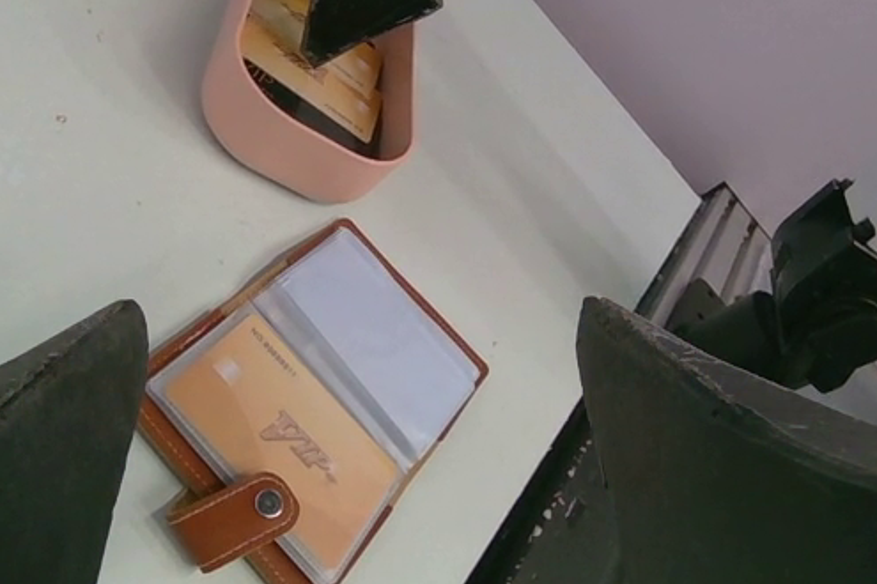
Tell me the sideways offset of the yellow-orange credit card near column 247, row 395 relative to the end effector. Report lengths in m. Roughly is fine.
left by 0.04 m
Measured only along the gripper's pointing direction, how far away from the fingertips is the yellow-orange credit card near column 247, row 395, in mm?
48 mm
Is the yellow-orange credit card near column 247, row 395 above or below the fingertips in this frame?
below
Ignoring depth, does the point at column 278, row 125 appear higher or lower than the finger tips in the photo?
higher
